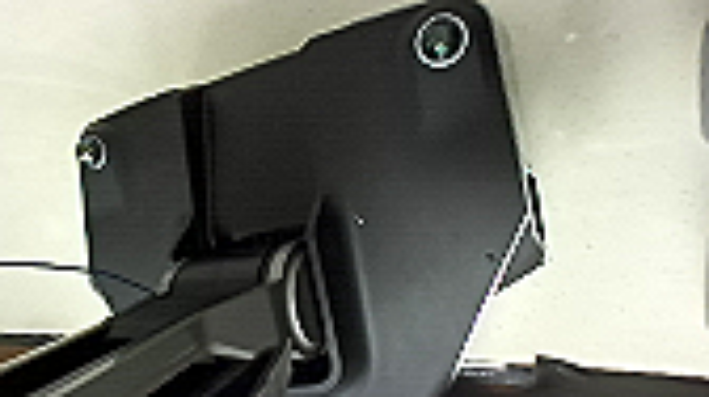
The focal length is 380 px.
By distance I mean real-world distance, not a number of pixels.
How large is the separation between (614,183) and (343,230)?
1.496 ft

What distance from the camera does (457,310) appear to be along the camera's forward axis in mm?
403

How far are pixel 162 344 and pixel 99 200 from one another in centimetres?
42.5

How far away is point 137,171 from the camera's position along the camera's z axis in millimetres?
566

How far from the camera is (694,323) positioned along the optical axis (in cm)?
58.6

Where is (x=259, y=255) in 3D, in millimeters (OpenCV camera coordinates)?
(-100, 61, 405)

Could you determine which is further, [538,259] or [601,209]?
[601,209]

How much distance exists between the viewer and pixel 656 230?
0.591 m

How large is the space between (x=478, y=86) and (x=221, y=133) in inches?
14.35

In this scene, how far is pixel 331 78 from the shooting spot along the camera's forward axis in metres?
0.446

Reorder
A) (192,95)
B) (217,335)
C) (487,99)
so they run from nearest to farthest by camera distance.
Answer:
(217,335) < (487,99) < (192,95)

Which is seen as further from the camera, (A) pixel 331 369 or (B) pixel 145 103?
(B) pixel 145 103

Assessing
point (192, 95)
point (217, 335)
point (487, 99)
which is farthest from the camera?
point (192, 95)

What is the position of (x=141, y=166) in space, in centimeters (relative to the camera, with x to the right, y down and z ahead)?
(-31.4, -4.7, 56.4)

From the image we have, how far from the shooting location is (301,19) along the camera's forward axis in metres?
0.745

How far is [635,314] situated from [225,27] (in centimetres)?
92.3

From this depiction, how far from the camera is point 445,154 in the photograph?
41.0 cm

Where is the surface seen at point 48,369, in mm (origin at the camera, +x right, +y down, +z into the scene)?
(-225, 127, 280)

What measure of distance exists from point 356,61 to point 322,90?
0.052 meters

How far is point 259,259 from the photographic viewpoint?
399 mm

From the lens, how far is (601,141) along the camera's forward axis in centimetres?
60.0

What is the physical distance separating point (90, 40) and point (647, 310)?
1.273 m

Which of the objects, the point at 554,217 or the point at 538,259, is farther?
the point at 554,217
